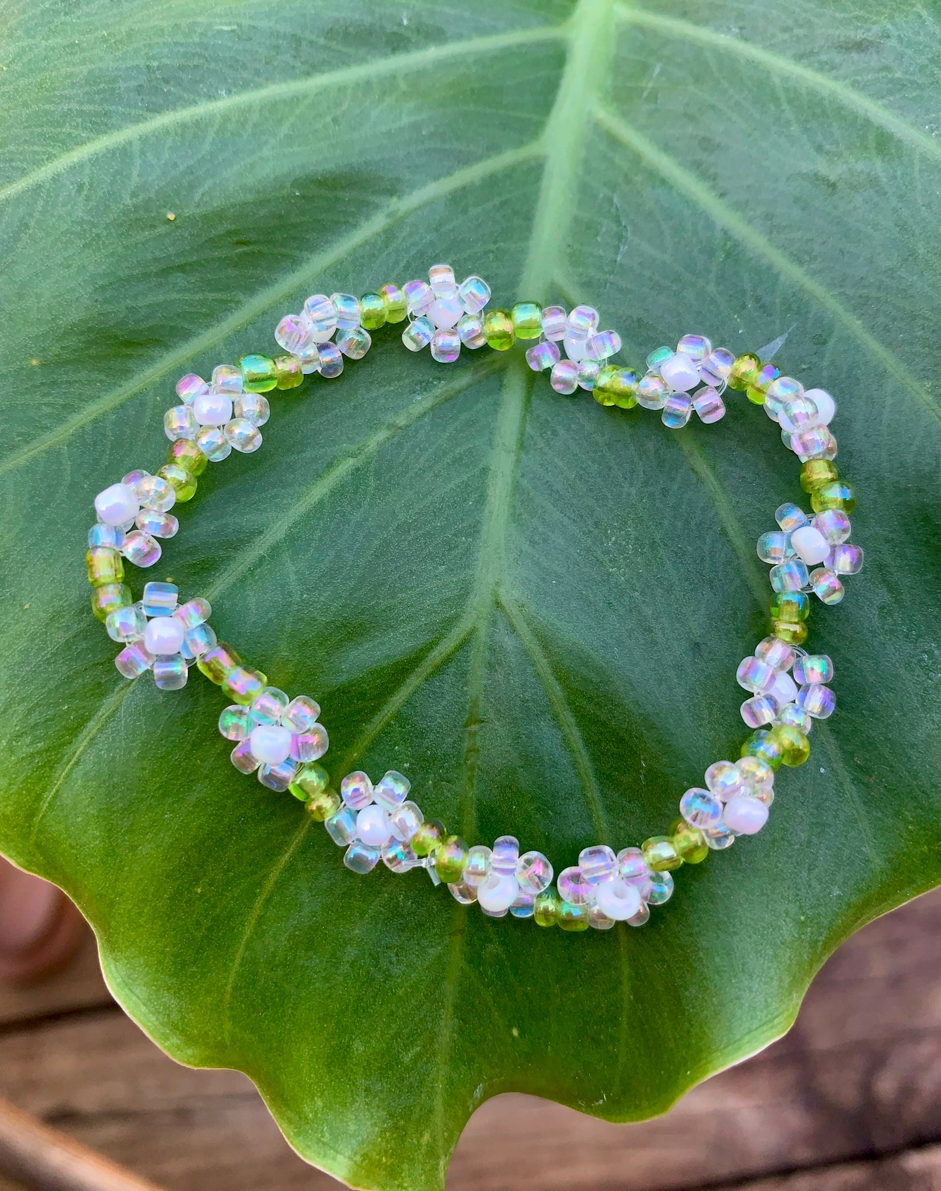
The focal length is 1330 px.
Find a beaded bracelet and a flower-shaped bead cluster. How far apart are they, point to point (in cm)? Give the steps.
Beaded bracelet: at (300, 729), depth ≈ 12.0 cm
Flower-shaped bead cluster: at (274, 735), depth ≈ 11.8 cm
Difference across the image ≈ 0.2 cm
Depth difference = 12.0 − 11.8 = 0.2 cm
Straight-line distance = √(difference across the image² + depth difference²) = √(0.2² + 0.2²) = 0.3 cm
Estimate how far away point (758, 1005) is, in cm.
11.8
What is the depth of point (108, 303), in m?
0.12
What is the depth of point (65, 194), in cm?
12.0
